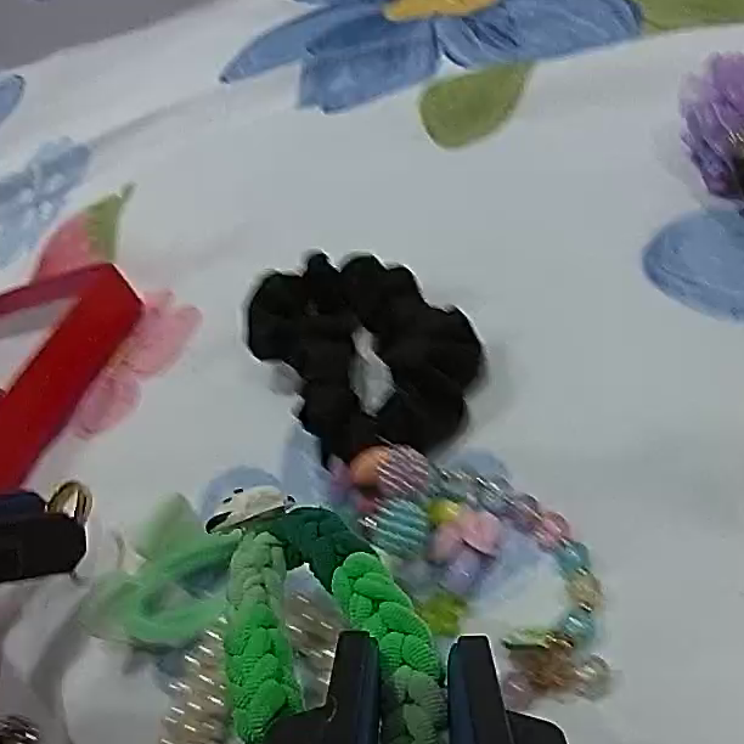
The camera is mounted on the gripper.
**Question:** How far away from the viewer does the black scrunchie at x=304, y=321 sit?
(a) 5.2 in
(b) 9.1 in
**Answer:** (b) 9.1 in

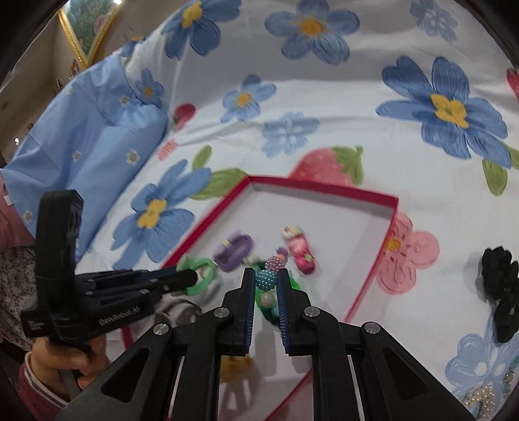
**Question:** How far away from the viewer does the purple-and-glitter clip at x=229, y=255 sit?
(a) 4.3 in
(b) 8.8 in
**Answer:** (b) 8.8 in

